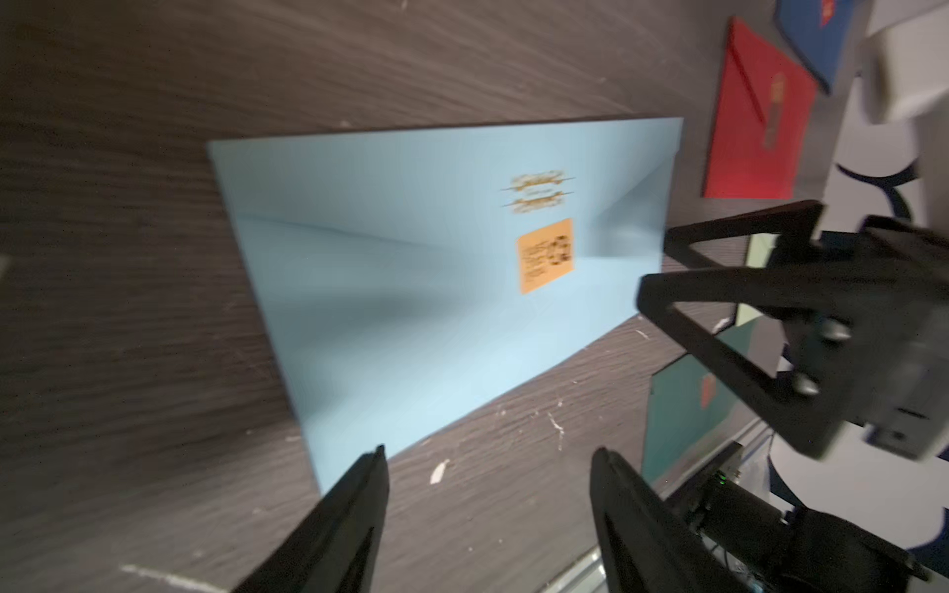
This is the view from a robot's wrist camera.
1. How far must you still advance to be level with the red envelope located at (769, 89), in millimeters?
252
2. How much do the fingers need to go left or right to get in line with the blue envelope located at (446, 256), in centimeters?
1.3 to the left
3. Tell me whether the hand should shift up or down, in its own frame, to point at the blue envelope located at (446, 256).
up
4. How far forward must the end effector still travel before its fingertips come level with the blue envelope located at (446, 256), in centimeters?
5.6
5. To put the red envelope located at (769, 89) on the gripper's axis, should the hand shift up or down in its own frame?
up
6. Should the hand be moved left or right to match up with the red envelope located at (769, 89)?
right
